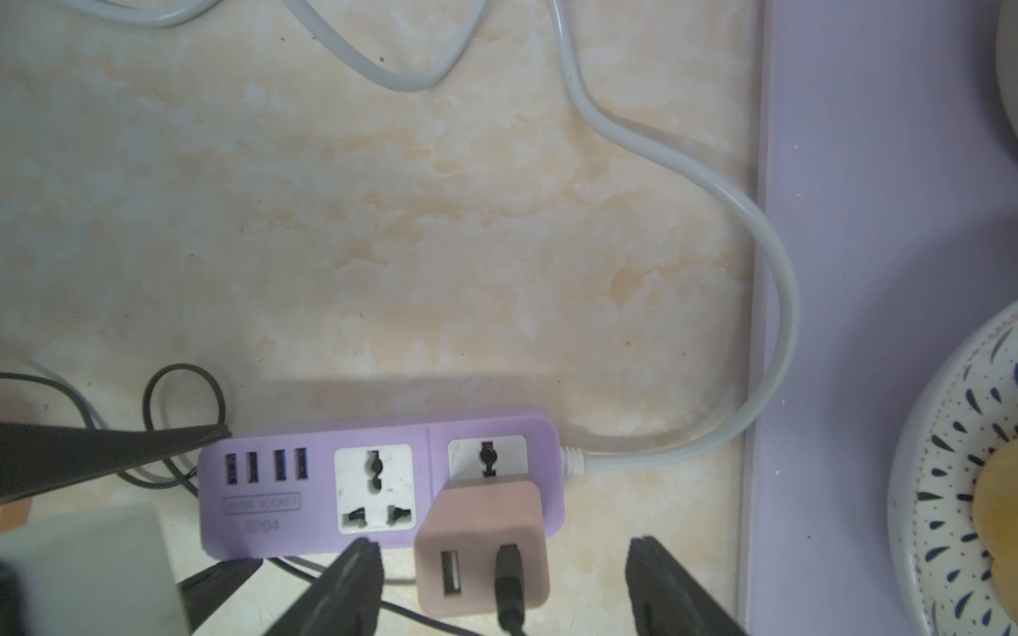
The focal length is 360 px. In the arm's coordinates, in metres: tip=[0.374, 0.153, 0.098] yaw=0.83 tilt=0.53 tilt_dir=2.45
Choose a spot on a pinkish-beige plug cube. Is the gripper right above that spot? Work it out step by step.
Pinkish-beige plug cube: at (480, 511)
Going straight down, the gripper lands at: (509, 480)
Error right in the picture ≈ -0.009 m
Error up in the picture ≈ -0.006 m
Picture right, in the arm's axes = (cos(yaw), sin(yaw)) = (cos(0.83), sin(0.83)) = (0.675, 0.738)
Picture up, in the arm's axes = (-sin(yaw), cos(yaw)) = (-0.738, 0.675)
Move = error right × picture right + error up × picture up = -0.009 × (0.675, 0.738) + (-0.006) × (-0.738, 0.675) = (-0.002, -0.011) m
New position = tip + move = (0.374, 0.153) + (-0.002, -0.011) = (0.372, 0.142) m
Length of the move = √((-0.002)² + (-0.011)²) = 0.011 m
Lined up (within 0.02 m)? 0.011 < 0.02, so yes
